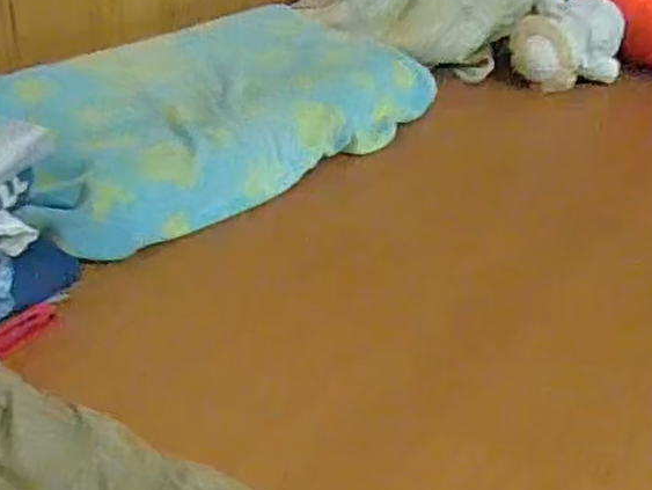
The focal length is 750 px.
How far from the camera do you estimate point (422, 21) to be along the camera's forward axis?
47.05 inches

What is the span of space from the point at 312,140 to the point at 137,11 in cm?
34.5

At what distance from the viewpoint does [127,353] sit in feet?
2.18

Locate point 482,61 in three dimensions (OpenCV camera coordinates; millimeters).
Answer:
(252, -296, 1230)

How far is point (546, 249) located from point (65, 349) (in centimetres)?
50.7

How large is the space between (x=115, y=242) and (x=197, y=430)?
0.19 meters

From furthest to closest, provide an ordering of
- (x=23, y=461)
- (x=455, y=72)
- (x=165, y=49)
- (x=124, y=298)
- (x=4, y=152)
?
(x=455, y=72)
(x=165, y=49)
(x=124, y=298)
(x=4, y=152)
(x=23, y=461)

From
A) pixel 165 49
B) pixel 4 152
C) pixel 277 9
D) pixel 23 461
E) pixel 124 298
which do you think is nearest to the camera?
pixel 23 461

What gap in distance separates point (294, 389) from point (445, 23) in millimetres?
711

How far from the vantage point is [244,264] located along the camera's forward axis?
74.9 centimetres

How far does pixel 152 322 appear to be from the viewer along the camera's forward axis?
68.3 centimetres

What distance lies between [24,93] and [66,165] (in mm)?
138

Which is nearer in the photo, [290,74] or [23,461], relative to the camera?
[23,461]

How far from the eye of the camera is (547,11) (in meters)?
1.23

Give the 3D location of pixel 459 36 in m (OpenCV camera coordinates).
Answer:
(0.210, -0.330, 1.203)

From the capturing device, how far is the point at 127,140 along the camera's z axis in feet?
2.45

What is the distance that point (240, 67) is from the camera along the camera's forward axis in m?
0.94

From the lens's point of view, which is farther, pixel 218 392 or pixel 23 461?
pixel 218 392

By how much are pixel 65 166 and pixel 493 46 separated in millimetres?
801

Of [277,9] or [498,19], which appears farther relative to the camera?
[498,19]

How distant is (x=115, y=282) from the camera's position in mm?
676

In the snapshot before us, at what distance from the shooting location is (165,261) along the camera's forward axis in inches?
28.19

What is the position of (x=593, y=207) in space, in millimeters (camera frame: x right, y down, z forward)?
(346, -48, 989)
